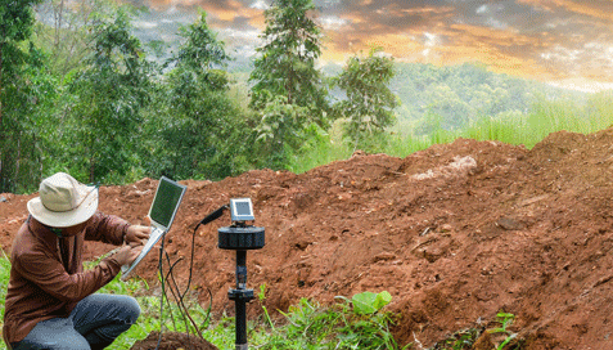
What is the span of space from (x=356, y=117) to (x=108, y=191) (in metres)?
6.43

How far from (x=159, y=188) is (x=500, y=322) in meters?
2.07

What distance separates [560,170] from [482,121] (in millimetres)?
3268

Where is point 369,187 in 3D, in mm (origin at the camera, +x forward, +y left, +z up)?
(6217, -612, -122)

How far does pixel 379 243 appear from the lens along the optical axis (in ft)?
15.9

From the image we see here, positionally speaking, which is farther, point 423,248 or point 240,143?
point 240,143

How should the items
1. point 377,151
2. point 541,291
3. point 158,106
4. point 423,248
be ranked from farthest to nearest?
point 158,106, point 377,151, point 423,248, point 541,291

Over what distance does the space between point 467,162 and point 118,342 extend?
11.8ft

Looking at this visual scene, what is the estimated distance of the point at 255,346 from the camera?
3.94 metres

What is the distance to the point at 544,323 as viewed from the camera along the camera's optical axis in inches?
127

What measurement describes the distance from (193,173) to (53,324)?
1142 cm

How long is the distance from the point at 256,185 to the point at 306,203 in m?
0.99

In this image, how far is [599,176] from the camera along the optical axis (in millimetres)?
4537

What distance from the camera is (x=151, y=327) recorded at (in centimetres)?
435

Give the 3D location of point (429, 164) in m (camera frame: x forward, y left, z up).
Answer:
(6.32, -1.21, 0.10)

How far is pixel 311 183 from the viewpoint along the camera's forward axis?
6.67 metres

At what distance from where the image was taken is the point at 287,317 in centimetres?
421

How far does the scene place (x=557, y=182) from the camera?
485 cm

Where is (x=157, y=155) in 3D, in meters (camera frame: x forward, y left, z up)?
(14.36, 3.46, 0.46)

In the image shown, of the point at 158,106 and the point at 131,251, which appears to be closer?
the point at 131,251

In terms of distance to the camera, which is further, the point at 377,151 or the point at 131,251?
the point at 377,151

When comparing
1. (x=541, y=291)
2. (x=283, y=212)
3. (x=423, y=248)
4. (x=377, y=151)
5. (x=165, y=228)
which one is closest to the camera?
(x=165, y=228)

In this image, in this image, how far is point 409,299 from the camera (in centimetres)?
389
